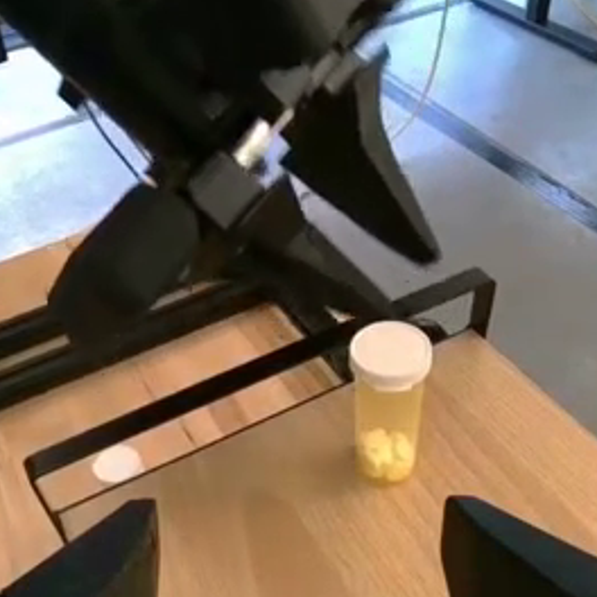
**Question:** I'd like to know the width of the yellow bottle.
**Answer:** 0.023 m

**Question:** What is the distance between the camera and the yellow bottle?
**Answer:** 0.246 m

